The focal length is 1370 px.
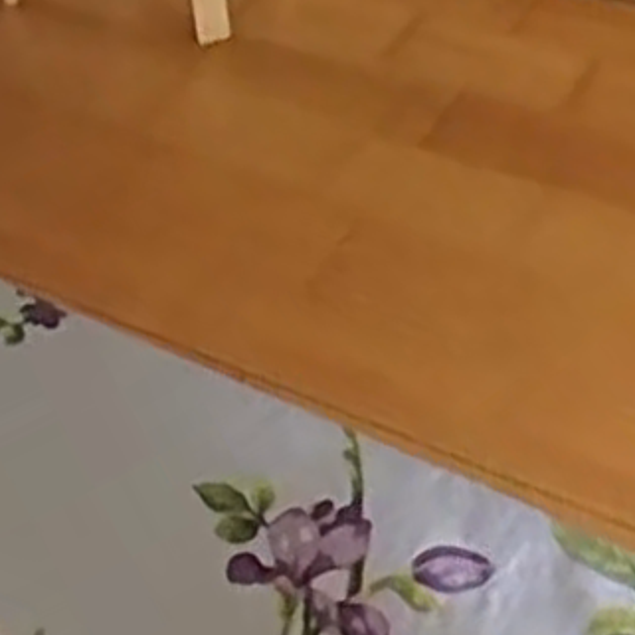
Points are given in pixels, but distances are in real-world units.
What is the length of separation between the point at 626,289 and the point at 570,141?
0.766ft

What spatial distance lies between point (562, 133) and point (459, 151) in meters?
0.11

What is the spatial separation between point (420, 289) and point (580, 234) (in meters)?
0.17

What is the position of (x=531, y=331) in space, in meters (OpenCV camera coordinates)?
(0.198, 0.012, 1.272)

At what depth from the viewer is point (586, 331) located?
50.16 inches

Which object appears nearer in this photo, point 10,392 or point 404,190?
point 10,392

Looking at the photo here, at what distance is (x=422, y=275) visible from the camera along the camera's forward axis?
4.395 feet

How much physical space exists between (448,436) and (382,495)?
2.326 ft

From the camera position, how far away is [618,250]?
1.34 meters

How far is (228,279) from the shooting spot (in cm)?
132.9

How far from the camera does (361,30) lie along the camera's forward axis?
1.67m

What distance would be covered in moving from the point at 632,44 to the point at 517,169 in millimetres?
256

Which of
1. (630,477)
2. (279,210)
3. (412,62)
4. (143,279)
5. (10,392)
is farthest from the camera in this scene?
(412,62)

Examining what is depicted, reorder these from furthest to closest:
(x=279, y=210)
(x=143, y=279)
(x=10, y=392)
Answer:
1. (x=279, y=210)
2. (x=143, y=279)
3. (x=10, y=392)

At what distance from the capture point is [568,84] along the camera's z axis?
5.033ft

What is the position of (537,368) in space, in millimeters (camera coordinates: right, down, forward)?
(198, 46, 1244)

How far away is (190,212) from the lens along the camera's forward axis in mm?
1434

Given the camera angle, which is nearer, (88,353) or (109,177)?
(88,353)

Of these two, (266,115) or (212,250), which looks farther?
(266,115)

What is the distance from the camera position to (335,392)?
1.21m

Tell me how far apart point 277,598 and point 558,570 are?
0.314 ft

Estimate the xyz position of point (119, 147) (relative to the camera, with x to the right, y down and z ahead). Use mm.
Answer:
(-213, -184, 1471)

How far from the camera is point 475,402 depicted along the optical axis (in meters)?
1.22
